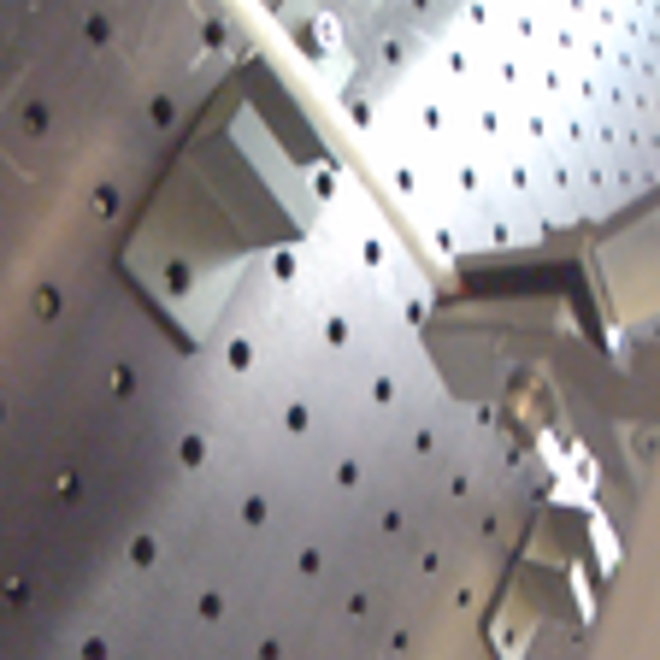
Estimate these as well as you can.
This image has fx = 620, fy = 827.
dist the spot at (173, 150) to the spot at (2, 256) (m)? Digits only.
0.05

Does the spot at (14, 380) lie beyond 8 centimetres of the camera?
Yes.

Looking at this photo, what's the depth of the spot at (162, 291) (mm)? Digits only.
154

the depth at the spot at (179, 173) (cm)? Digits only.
16

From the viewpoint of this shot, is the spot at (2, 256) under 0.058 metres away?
No.

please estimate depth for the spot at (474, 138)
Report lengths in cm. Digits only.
23

